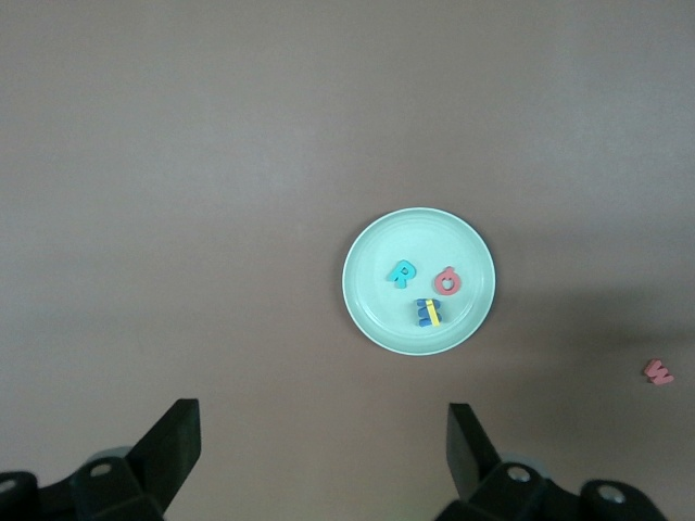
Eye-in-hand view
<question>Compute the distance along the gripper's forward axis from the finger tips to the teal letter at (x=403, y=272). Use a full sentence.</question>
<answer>The along-axis distance from the fingertips to the teal letter at (x=403, y=272) works out to 40.9 cm.</answer>
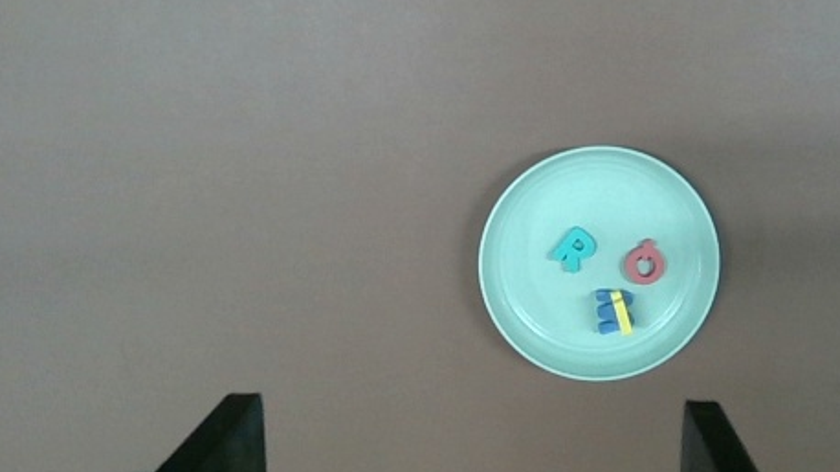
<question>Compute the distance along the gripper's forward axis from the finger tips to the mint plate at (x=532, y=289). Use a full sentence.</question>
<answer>The along-axis distance from the fingertips to the mint plate at (x=532, y=289) works out to 44.2 cm.</answer>
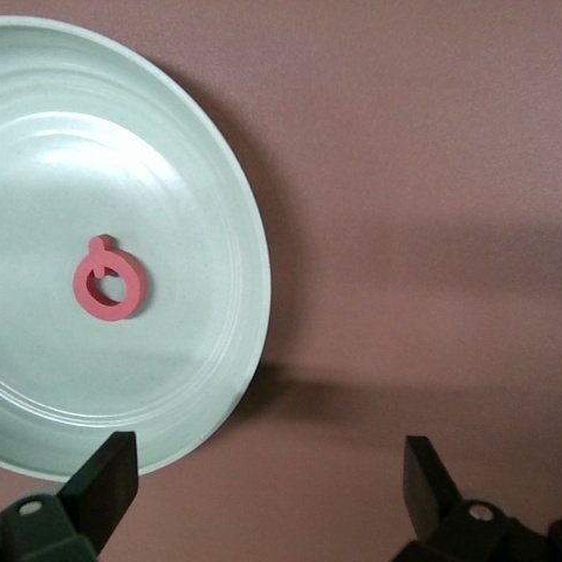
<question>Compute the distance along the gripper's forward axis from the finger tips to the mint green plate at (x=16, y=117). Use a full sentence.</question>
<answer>The along-axis distance from the fingertips to the mint green plate at (x=16, y=117) works out to 4.4 cm.</answer>
